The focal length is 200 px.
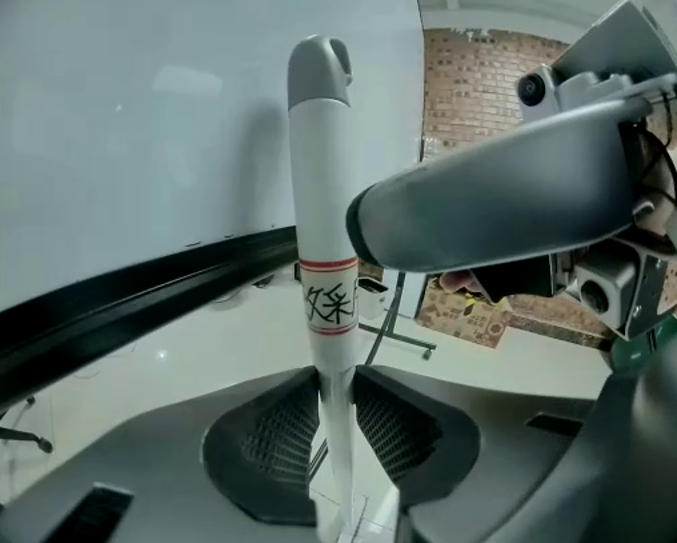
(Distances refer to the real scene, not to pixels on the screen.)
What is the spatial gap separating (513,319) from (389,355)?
1.17m

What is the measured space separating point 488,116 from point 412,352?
5.707 ft

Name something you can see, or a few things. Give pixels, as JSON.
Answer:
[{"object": "white handle", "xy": [320, 192]}]

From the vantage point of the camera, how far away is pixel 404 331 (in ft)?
4.31

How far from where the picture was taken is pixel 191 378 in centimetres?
80.5

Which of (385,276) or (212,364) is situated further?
(385,276)

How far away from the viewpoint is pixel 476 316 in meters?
1.16

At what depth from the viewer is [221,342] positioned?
1.07 meters

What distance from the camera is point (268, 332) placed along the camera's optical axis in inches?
47.44

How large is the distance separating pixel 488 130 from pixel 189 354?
2.44m

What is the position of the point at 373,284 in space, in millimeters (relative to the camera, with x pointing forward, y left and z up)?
(1498, -264, -101)

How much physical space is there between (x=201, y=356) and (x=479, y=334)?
1703 mm

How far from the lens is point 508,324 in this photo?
1.38 meters

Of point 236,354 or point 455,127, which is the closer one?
point 236,354

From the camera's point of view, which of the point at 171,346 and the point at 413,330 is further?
the point at 413,330

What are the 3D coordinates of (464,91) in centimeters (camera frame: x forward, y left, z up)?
(104.4, -96.2, 134.1)

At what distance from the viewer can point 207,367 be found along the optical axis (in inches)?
34.94

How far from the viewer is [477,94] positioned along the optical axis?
1005mm
